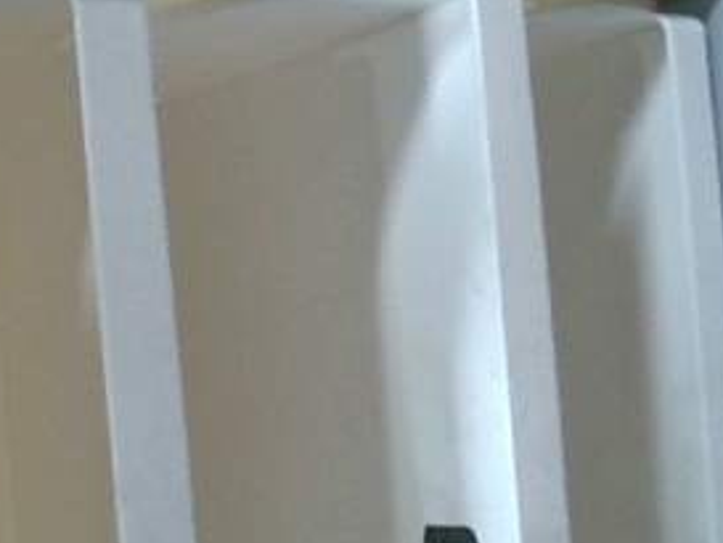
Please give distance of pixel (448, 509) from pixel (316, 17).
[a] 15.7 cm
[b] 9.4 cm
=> b
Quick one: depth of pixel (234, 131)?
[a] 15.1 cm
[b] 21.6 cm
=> b
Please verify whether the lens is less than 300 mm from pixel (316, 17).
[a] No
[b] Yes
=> b
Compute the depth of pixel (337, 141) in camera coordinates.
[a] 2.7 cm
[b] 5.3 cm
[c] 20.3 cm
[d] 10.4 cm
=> c
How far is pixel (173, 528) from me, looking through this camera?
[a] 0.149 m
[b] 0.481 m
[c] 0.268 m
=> a
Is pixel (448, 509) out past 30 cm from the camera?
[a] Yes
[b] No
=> b
